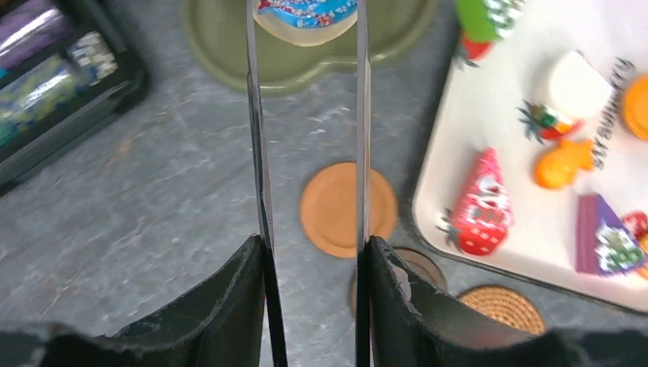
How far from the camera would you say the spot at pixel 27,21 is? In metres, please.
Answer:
0.351m
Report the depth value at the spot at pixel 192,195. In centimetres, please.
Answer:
40.4cm
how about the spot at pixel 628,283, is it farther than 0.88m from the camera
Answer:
no
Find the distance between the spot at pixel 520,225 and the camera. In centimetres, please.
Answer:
39.0cm
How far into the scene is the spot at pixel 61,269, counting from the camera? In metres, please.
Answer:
0.401m
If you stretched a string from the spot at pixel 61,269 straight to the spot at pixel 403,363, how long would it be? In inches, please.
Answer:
16.8in
